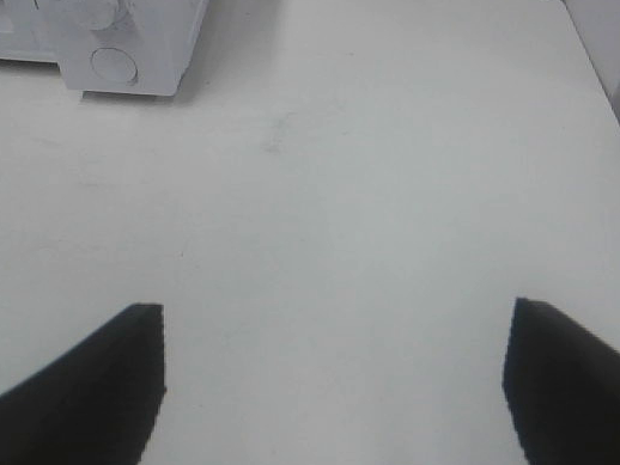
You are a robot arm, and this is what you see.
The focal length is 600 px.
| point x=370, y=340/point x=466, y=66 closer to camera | point x=370, y=340 |
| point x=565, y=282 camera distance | 427 millimetres |
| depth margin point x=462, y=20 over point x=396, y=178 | 146 millimetres |
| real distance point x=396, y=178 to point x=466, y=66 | 178 millimetres |
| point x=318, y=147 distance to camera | 504 millimetres |
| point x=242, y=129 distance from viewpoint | 516 millimetres |
